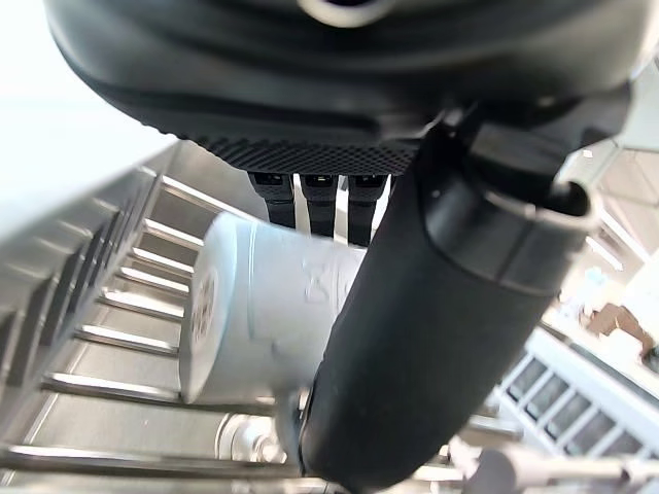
point-to-point distance point 484,266–point 389,325 (m): 0.019
spatial distance the cup at 252,308 to point 390,311 (m): 0.050
point 182,409 observed depth (m): 0.156
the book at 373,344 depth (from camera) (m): Not in this picture
